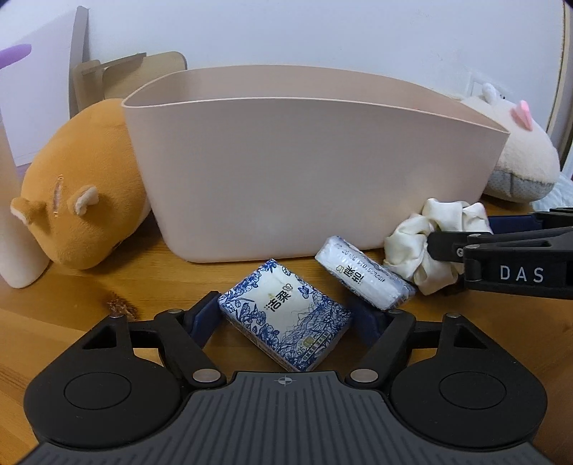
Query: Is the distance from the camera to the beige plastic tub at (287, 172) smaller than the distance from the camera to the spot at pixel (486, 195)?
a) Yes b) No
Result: a
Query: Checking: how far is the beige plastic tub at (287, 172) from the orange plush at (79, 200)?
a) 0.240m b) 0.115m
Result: b
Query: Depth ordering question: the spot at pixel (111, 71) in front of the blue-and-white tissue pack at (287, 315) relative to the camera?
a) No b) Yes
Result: a
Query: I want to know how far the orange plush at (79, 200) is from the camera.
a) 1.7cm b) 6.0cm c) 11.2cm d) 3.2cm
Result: c
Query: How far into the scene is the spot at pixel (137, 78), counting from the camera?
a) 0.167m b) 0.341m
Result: b
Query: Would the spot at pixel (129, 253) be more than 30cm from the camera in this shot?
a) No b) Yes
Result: a
